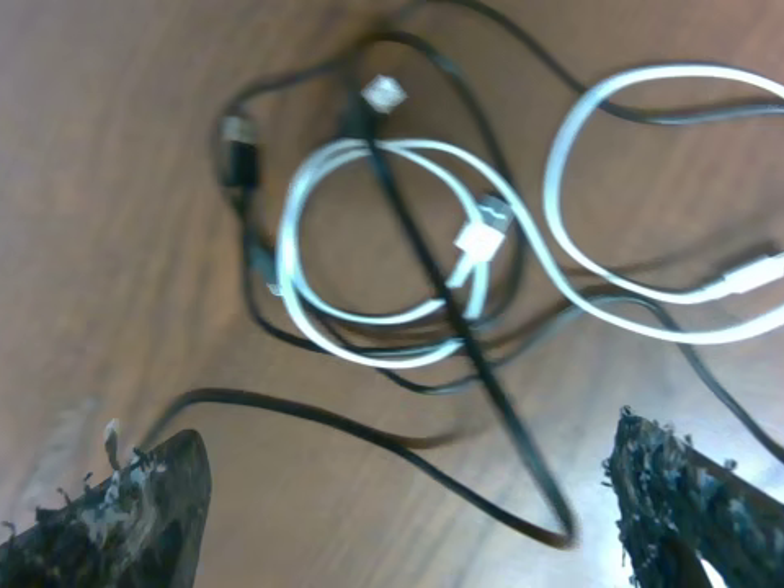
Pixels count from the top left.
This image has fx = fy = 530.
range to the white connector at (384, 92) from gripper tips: 7.5 inches
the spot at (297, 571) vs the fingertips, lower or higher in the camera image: lower
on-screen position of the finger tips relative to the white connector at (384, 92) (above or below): below
